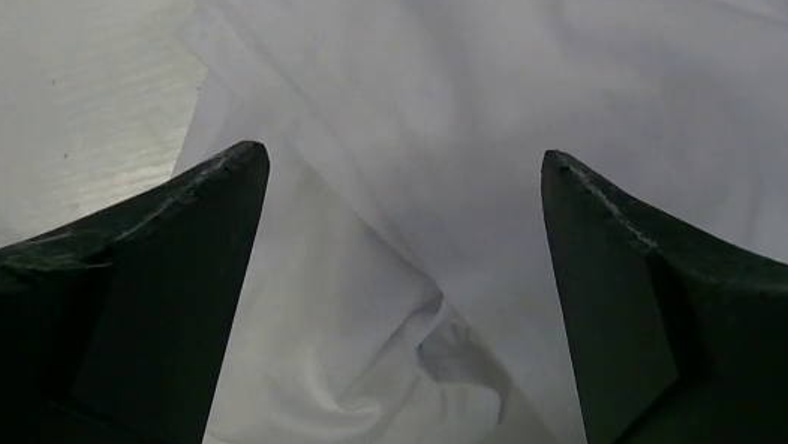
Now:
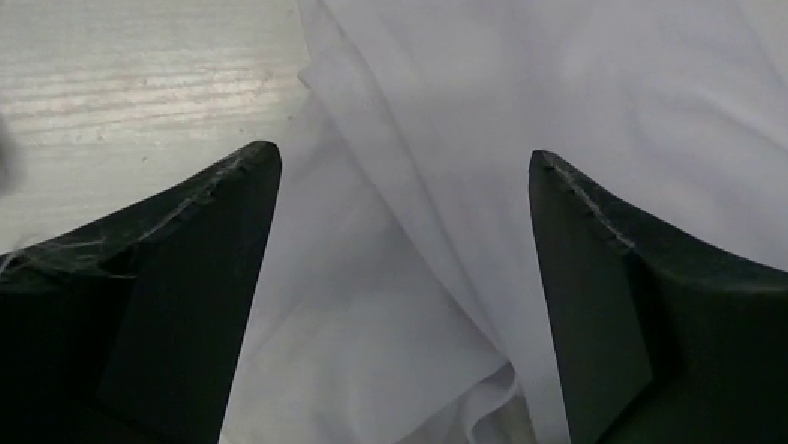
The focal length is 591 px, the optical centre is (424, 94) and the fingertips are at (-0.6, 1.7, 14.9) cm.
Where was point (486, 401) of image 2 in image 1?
[421, 327]
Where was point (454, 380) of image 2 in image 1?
[389, 316]
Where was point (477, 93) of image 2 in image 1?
[372, 25]
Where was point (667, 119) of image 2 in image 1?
[595, 7]
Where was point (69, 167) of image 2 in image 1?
out of view
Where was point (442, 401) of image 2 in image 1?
[382, 339]
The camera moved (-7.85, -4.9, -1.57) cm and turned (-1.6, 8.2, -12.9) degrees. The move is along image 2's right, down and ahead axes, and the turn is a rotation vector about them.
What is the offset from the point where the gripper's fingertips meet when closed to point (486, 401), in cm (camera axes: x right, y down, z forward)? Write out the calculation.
In image 1: (421, 327)
Lens distortion: small
With the camera's turn undone = (421, 327) rotated by (1.6, -8.2, 12.9) degrees = (286, 296)
Shift in x = 286 − 486 = -200 px
Pixels from centre = 286 − 424 = -138 px
Depth = (focal length × move right − pixels from centre × move ahead) ÷ shift = (591 × (-7.85) − (-138) × (-1.57)) ÷ (-200) = (-4639.35 − 216.66) ÷ (-200) = -4856.01 ÷ (-200) = 24.3 cm
Right of the camera = (x − centre x) × depth ÷ focal length = (486 − 424) × 24.3 ÷ 591 = 2.5 cm
Down from the camera = (y − centre y) × depth ÷ focal length = (401 − 94) × 24.3 ÷ 591 = 12.6 cm
Offset = (right, down, depth) − fingertips = (2.5, 12.6, 24.3) − (-0.6, 1.7, 14.9) = (3.1, 10.9, 9.4) cm
If I closed now, would that point be between the fingertips? no
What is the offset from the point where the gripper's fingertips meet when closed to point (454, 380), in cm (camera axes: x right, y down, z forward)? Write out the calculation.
In image 1: (389, 316)
Lens distortion: small
With the camera's turn undone = (389, 316) rotated by (1.6, -8.2, 12.9) degrees = (256, 280)
Shift in x = 256 − 454 = -198 px
Pixels from centre = 256 − 424 = -168 px
Depth = (focal length × move right − pixels from centre × move ahead) ÷ shift = (591 × (-7.85) − (-168) × (-1.57)) ÷ (-198) = (-4639.35 − 263.76) ÷ (-198) = -4903.11 ÷ (-198) = 24.8 cm
Right of the camera ≈ 1.3 cm
Down from the camera ≈ 12.1 cm
Offset = (right, down, depth) − fingertips = (1.3, 12.1, 24.8) − (-0.6, 1.7, 14.9) = (1.9, 10.4, 9.9) cm
If I closed now, would that point be between the fingertips? no
